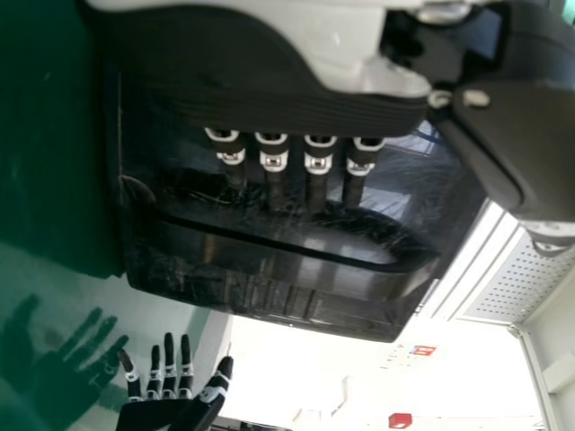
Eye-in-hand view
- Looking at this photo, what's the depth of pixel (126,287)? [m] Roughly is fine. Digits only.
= 0.30
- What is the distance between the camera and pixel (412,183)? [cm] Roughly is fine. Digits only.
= 19
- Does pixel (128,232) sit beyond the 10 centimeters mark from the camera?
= Yes.
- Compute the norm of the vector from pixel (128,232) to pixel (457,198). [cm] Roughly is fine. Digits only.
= 22
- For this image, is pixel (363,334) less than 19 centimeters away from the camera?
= No.
